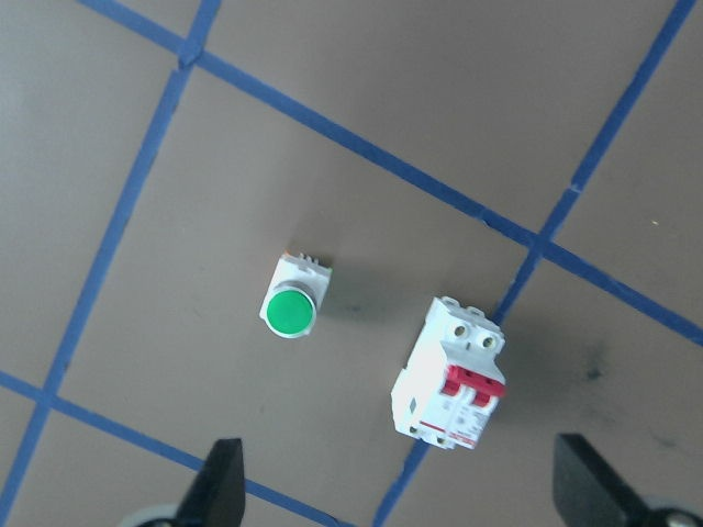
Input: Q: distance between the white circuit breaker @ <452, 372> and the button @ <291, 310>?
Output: 8.8 centimetres.
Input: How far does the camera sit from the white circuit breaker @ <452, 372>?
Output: 26.0 centimetres.
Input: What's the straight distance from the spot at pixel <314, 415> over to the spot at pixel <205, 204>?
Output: 15.5 centimetres.
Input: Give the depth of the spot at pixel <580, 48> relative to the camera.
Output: 29.4 centimetres.
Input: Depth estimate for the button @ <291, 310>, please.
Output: 26.2 centimetres.
